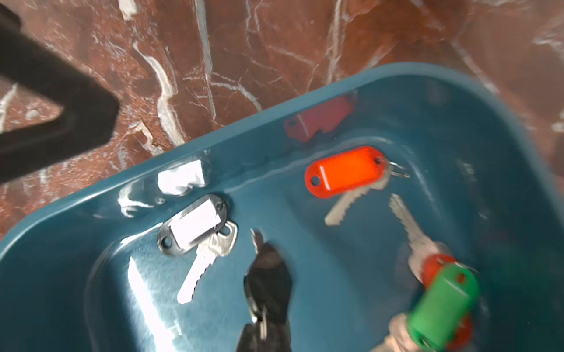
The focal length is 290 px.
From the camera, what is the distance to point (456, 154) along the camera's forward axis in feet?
0.508

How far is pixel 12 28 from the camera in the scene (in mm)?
54

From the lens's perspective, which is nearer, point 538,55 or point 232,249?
point 232,249

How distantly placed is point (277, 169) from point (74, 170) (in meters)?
0.134

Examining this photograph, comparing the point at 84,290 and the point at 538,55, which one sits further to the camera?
the point at 538,55

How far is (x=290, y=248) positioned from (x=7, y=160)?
14.1cm

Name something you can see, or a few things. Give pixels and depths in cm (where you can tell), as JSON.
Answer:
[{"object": "keys", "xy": [345, 172], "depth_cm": 18.3}, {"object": "black-tagged key", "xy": [269, 275]}]

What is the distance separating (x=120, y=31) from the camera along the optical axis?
0.647 feet

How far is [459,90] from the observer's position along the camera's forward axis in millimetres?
130

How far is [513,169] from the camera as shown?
0.132 m

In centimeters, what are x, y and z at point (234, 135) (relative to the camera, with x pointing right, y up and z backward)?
(-2.0, 1.6, -12.3)

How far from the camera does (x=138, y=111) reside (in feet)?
0.626

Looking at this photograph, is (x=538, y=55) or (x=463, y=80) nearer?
(x=463, y=80)

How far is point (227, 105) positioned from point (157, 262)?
0.102m

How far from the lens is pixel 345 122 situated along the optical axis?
166 mm

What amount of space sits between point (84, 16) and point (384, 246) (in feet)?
0.818

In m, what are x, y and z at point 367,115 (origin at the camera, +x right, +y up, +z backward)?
(0.046, 0.031, -0.163)

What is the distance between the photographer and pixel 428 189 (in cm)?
18.3
